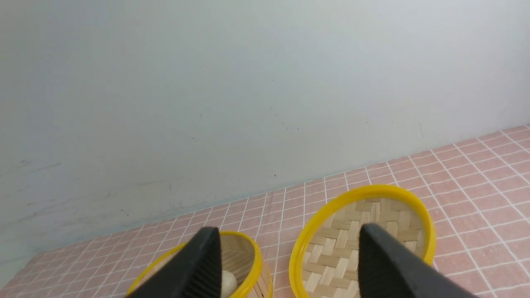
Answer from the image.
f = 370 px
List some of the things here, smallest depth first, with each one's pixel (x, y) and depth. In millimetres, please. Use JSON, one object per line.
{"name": "woven basket yellow rim", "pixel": [248, 284], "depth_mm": 525}
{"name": "woven basket yellow rim", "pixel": [392, 192], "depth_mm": 571}
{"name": "round woven yellow-rimmed lid", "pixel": [324, 260], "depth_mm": 585}

